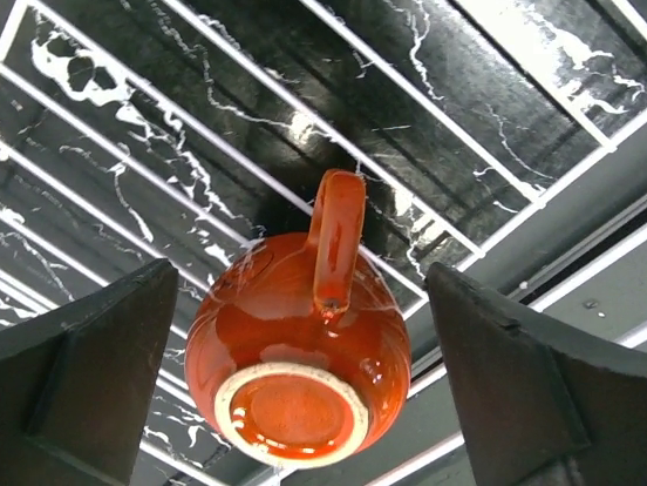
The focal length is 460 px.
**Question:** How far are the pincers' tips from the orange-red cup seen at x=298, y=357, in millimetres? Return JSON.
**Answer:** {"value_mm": 28}

